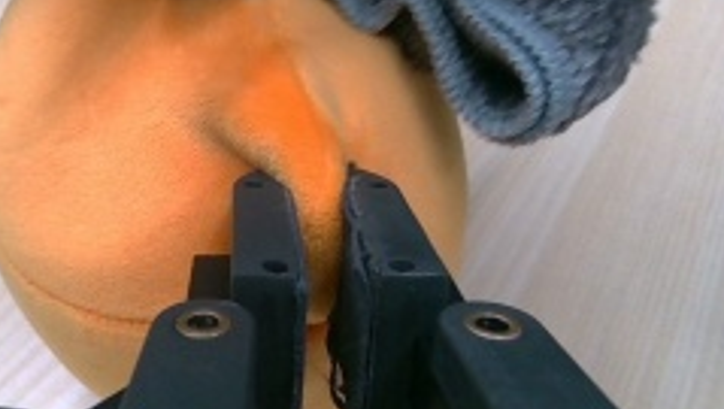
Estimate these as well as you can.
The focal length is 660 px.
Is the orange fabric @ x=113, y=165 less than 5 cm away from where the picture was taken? No
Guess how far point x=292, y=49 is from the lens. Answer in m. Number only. 0.110
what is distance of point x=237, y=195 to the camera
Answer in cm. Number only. 9.4
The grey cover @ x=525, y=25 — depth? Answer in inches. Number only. 4.7
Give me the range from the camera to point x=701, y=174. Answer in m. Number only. 0.280
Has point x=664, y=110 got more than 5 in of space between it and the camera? Yes
